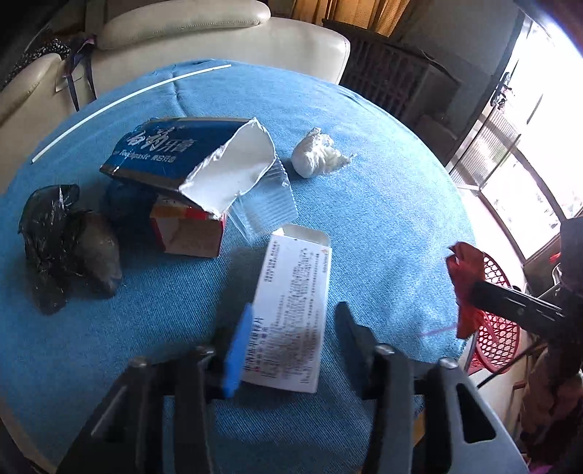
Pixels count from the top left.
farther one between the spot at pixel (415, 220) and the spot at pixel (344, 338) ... the spot at pixel (415, 220)
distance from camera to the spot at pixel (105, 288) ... 12.3 cm
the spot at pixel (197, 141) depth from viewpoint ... 9.9 cm
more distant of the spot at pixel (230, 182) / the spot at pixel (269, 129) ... the spot at pixel (269, 129)
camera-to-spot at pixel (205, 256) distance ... 16.9 cm
